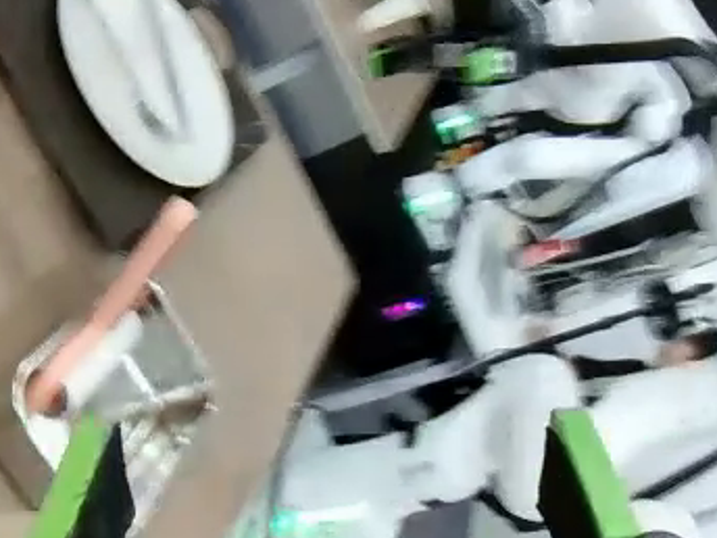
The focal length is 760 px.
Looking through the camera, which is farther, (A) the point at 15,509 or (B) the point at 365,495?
(B) the point at 365,495

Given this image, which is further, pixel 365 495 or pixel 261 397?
pixel 365 495

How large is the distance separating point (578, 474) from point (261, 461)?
61.0 cm

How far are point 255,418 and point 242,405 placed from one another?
0.071 ft

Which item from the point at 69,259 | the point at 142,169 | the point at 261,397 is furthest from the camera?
the point at 261,397

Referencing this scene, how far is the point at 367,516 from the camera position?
3.152 feet

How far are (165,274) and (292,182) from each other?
35.2 cm

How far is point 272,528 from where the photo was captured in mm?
928

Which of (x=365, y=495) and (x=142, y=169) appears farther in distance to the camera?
(x=365, y=495)

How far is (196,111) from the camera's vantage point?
776 millimetres

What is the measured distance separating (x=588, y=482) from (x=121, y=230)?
1.821ft

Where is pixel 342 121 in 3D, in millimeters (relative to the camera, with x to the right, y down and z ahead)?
(-47, -453, 2310)

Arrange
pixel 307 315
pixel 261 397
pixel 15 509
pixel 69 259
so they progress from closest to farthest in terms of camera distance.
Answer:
1. pixel 15 509
2. pixel 69 259
3. pixel 261 397
4. pixel 307 315

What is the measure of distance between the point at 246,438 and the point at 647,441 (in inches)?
16.67

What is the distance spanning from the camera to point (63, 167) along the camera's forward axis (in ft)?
1.848

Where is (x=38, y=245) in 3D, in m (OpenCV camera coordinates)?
(-0.237, -0.016, 0.528)

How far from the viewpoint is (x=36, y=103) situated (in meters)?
0.560

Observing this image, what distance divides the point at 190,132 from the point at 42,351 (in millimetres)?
374

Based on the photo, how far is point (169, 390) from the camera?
58.1 centimetres

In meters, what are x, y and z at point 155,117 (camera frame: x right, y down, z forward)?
(-0.196, -0.145, 0.702)

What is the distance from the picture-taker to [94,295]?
0.568 metres

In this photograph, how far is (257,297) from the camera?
2.630 feet

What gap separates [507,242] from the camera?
2.739 m
